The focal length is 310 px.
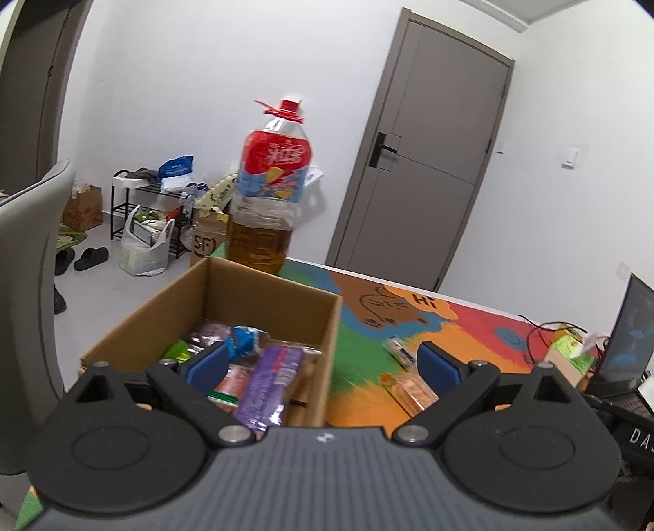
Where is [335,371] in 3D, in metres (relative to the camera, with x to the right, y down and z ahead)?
(0.014, 0.120, 0.358)

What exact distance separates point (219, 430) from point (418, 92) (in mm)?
2078

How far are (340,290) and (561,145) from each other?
1.403 meters

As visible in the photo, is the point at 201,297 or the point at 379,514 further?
the point at 201,297

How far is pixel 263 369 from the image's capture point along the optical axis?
26.7 cm

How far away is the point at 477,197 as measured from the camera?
1884mm

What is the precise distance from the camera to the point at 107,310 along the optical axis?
1.250 meters

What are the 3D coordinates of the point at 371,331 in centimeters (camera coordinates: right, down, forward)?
(7.2, 9.0, 46.1)

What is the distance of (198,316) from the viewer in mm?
324

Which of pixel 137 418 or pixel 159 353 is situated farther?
pixel 159 353

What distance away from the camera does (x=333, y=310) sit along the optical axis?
30.5 cm

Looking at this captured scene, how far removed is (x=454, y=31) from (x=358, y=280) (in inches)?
78.64

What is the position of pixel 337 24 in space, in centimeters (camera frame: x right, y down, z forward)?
(8.0, -158.2, 146.1)

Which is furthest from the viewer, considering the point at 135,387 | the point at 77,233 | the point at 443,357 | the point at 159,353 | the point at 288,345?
the point at 77,233

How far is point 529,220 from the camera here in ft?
4.235

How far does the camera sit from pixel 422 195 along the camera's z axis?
1.924 m

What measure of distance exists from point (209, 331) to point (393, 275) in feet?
6.443

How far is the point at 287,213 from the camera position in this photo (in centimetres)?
48.7

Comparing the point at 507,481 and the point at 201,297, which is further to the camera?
the point at 201,297

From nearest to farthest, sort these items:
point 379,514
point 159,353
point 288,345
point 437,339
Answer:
1. point 379,514
2. point 159,353
3. point 288,345
4. point 437,339

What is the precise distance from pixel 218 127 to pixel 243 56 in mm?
514

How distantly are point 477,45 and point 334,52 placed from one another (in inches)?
39.75

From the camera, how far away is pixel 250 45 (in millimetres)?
1518
